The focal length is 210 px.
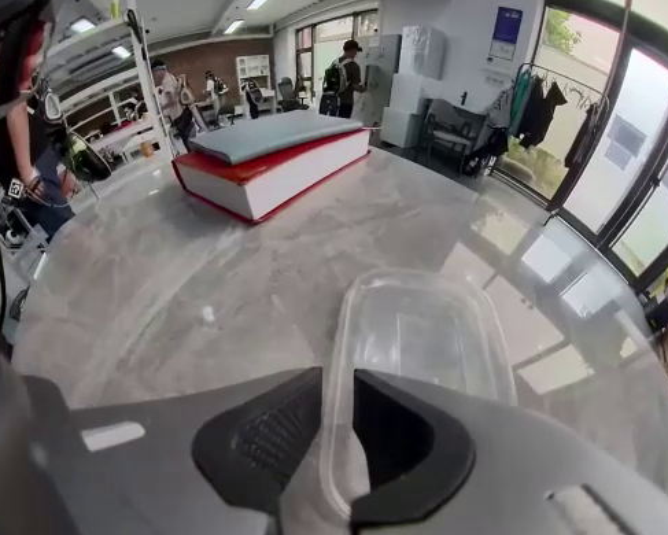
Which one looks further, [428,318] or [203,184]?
[203,184]

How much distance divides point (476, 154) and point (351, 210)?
9.013 feet

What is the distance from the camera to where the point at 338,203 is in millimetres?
239

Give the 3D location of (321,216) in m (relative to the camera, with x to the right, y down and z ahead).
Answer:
(-0.014, -0.057, 0.223)

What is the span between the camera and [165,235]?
7.88 inches

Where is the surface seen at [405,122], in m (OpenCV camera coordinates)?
(0.937, -1.930, 2.327)

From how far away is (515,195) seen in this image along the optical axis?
199.1 cm

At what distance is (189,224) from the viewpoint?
21.3 cm

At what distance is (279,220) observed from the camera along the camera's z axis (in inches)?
8.51

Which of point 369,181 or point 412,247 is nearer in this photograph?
point 412,247

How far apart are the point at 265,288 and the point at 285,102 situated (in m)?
5.662

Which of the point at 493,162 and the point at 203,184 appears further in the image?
the point at 493,162

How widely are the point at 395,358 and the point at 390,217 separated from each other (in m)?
0.154

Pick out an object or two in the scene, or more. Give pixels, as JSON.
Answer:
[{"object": "clear rectangular plastic tub", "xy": [423, 336]}]

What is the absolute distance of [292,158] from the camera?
20.9 cm

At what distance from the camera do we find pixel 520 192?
2.058m

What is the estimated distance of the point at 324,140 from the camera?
0.246 m

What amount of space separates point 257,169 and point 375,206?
13.8 centimetres
